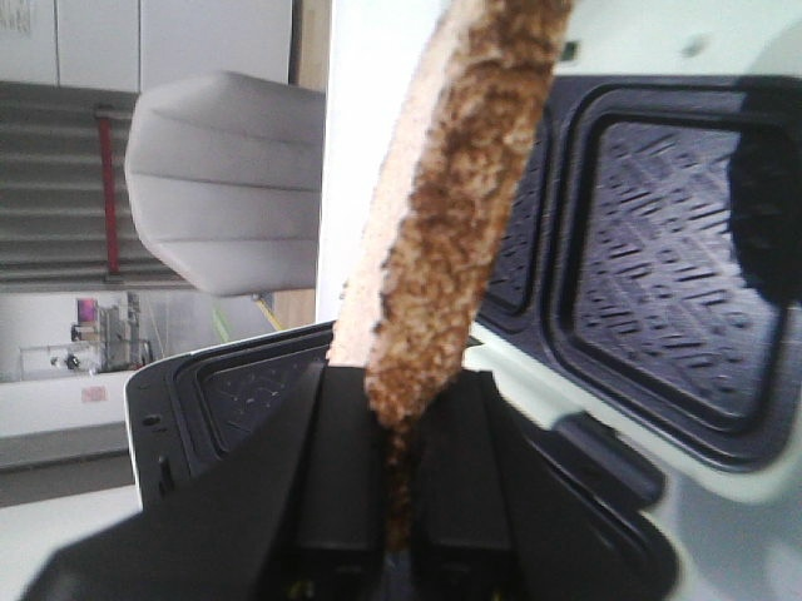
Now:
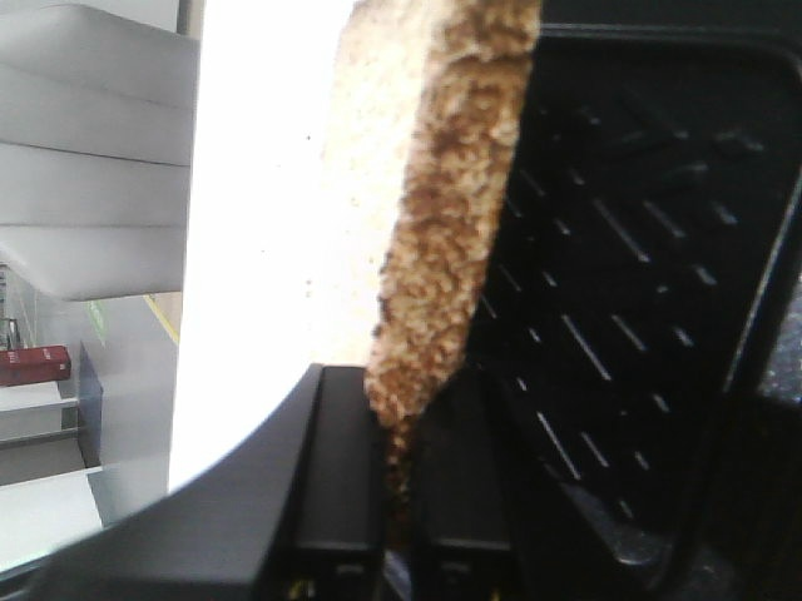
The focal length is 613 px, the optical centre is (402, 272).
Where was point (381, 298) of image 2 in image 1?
moved
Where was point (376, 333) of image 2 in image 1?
moved
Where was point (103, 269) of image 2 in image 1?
[246, 274]
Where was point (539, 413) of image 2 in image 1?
hidden
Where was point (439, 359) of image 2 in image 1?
moved
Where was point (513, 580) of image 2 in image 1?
on the gripper
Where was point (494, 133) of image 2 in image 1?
moved
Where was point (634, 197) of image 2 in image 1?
hidden
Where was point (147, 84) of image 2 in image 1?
[278, 127]
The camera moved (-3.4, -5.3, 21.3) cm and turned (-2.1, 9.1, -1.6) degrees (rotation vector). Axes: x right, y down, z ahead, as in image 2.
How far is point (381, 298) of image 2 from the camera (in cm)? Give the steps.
In image 1: it moved, so can't triangulate
Estimated depth: about 9.7 cm
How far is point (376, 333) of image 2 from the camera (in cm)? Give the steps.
In image 1: it moved, so can't triangulate
Estimated depth: about 9.9 cm
